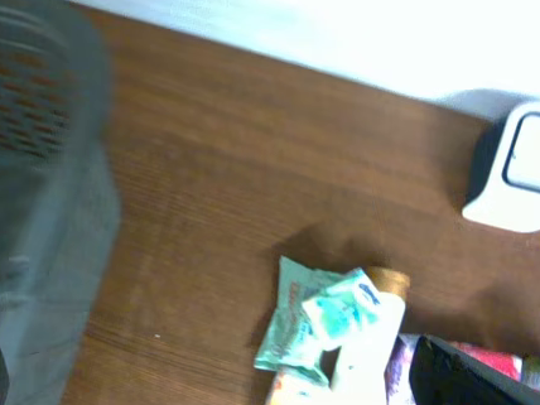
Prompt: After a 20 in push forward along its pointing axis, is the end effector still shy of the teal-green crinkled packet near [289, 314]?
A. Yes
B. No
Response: B

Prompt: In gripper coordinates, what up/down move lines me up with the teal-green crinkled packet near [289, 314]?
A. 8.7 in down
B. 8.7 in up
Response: A

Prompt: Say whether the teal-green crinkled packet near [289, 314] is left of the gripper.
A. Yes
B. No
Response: B

